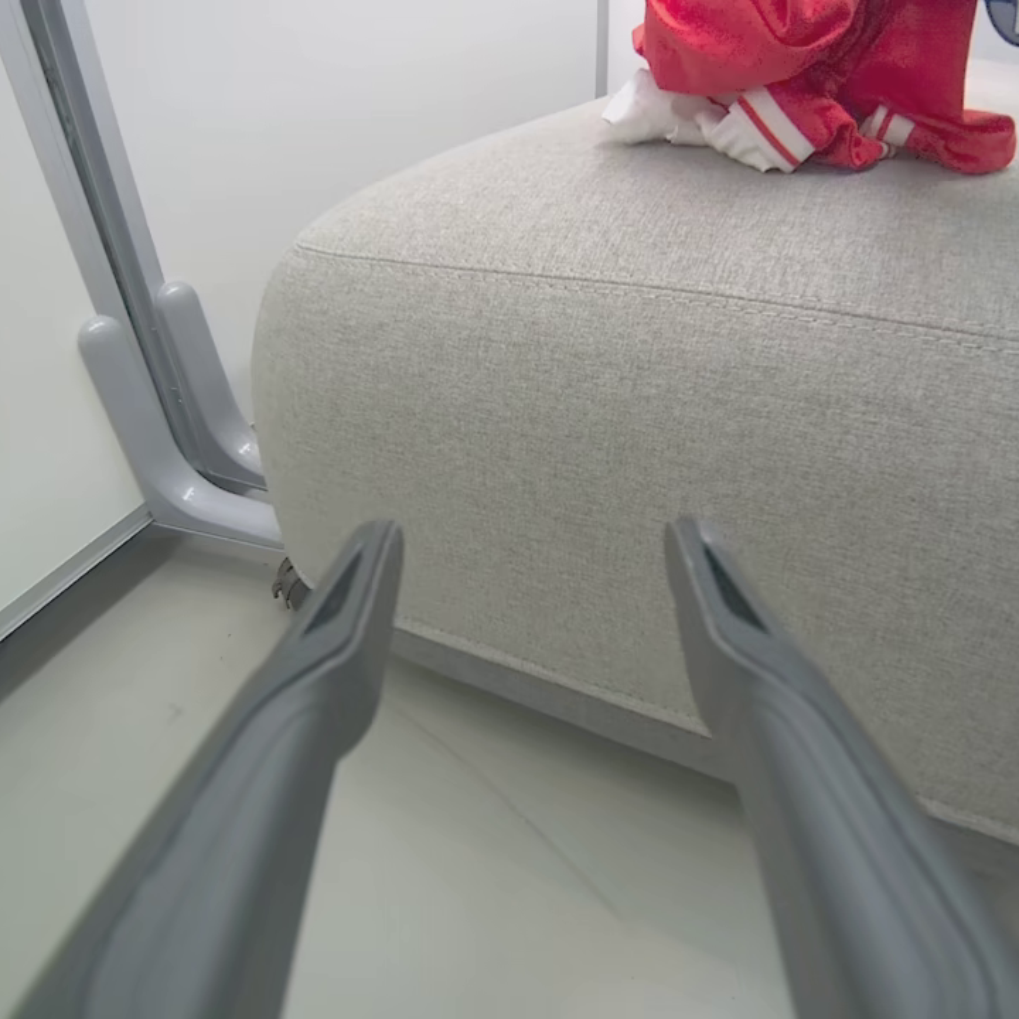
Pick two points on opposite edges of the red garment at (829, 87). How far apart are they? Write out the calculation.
Real span ≈ 12.9 cm
Opposite edges: (660, 87), (964, 87)
Span in pixels = 964 - 660 = 304 px
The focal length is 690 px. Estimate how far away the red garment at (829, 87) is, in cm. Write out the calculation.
Depth = focal length * real span / span in pixels = 690 * 12.9 / 304 = 29.3 cm
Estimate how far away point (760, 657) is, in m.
0.074
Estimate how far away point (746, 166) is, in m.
0.327
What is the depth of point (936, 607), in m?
0.262
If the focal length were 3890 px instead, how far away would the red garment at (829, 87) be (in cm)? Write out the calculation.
Depth = focal length * real span / span in pixels = 3890 * 12.9 / 304 = 165.1 cm
